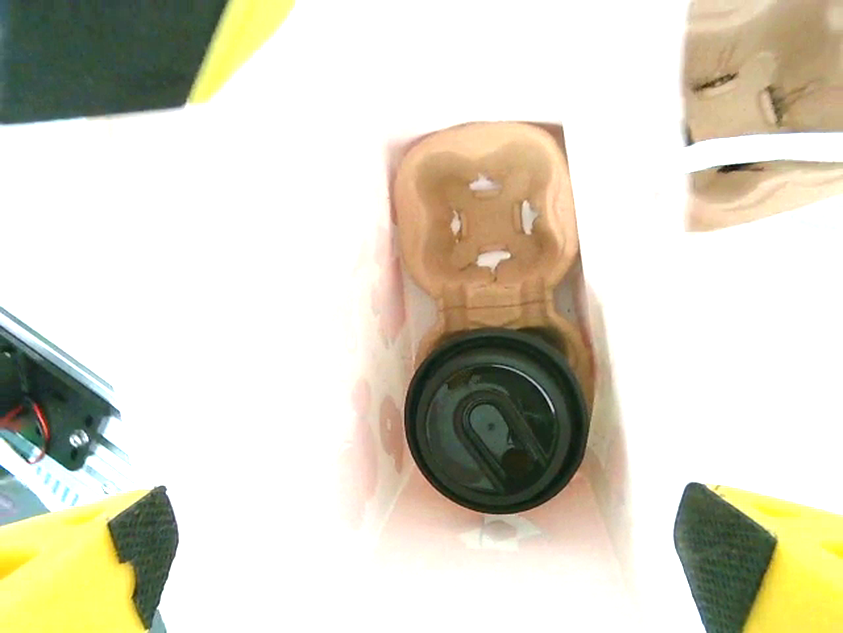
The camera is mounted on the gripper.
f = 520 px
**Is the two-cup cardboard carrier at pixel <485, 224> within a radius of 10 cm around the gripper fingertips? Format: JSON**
{"estimate": false}

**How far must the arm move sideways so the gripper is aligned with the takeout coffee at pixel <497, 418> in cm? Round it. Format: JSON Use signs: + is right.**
{"right_cm": 4}

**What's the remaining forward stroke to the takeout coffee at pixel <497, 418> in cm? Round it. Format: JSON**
{"estimate_cm": 13}

